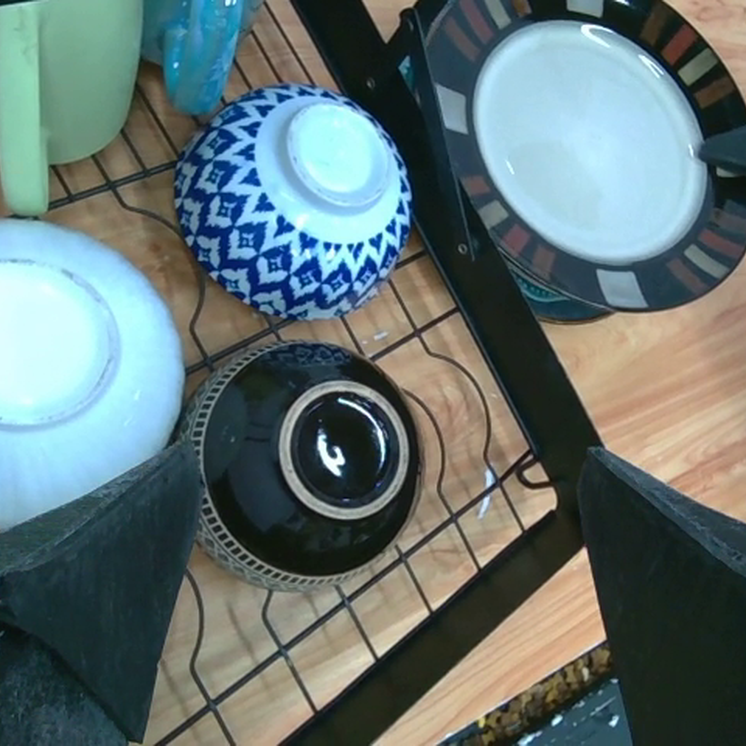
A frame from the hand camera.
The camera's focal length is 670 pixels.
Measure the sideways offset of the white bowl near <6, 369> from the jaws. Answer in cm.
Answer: It comes to 11.7 centimetres left.
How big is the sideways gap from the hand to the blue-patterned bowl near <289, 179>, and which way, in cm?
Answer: It's 4.3 centimetres left.
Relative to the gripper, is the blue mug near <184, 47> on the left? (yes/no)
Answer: Yes
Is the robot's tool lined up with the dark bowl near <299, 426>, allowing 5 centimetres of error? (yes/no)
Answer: No
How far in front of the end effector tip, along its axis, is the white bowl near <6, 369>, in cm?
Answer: I'd say 4.9 centimetres.
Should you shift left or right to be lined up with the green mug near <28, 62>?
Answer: Should be left.
